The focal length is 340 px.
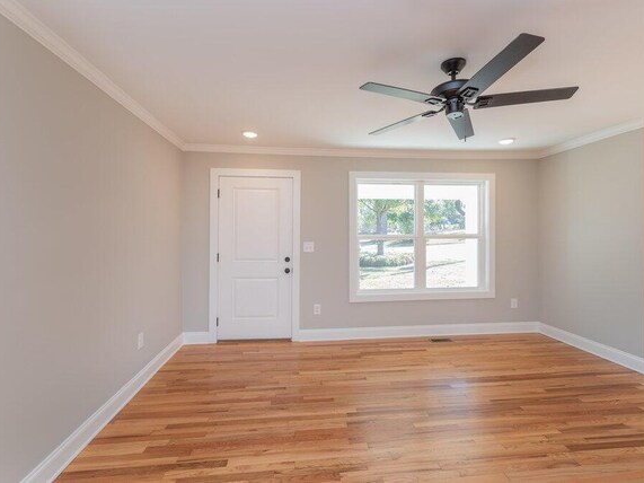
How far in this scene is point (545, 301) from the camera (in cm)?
420

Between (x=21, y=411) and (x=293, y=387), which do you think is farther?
(x=293, y=387)

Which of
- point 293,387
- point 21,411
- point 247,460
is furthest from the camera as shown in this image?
point 293,387

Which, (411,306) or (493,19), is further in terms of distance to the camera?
(411,306)

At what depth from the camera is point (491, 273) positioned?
4.26m

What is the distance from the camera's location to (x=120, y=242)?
2556mm

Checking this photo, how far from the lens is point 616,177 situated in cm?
323

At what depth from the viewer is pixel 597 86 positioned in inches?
91.8

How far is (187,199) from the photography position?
3950 millimetres

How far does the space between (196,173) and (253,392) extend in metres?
2.53

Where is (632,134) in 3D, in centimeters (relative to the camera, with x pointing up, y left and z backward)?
(100, -292, -309)

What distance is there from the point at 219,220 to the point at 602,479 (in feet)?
12.5

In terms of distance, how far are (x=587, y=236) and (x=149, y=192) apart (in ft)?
14.6

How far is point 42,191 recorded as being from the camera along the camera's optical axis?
5.75 feet

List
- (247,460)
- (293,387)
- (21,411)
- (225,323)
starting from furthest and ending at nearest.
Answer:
(225,323), (293,387), (247,460), (21,411)

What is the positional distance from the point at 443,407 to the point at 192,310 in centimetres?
288

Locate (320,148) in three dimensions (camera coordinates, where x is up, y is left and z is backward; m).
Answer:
(1.11, 0.01, -4.01)

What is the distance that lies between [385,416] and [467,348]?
1848 mm

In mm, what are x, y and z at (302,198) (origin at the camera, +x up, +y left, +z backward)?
(525, 228, -4070)

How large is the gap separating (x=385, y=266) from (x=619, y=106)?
8.82 ft

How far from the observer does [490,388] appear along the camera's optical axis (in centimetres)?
274

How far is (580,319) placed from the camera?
3670 mm

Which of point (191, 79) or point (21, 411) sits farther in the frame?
point (191, 79)
